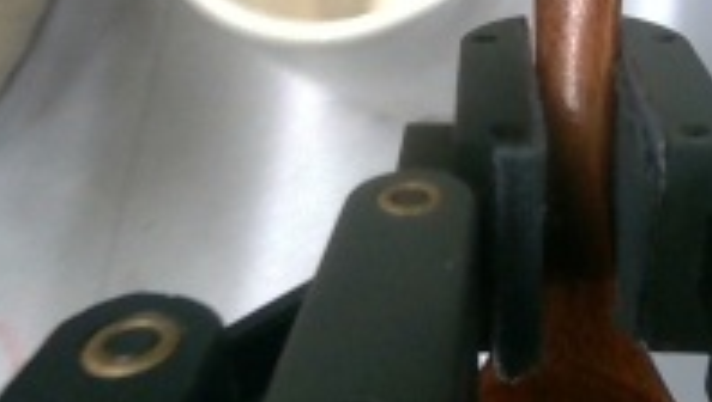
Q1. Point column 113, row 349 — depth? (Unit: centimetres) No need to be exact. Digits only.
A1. 7

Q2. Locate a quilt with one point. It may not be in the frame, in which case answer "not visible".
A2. not visible

